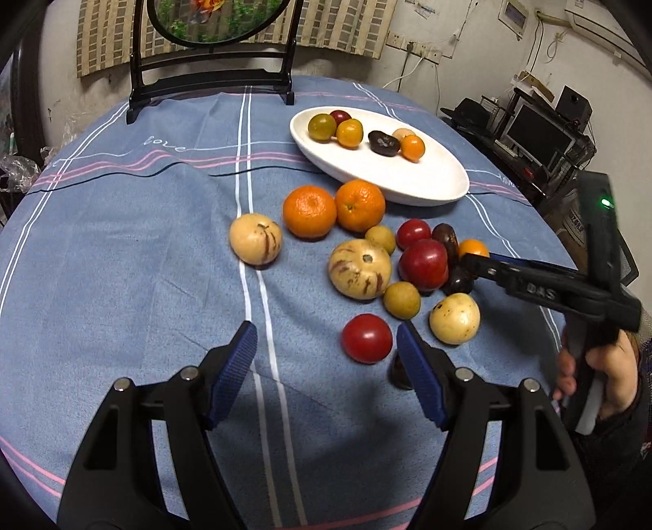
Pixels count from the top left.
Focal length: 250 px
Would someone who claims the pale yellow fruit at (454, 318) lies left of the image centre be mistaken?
Yes.
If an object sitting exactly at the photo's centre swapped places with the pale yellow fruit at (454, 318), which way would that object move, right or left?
Right.
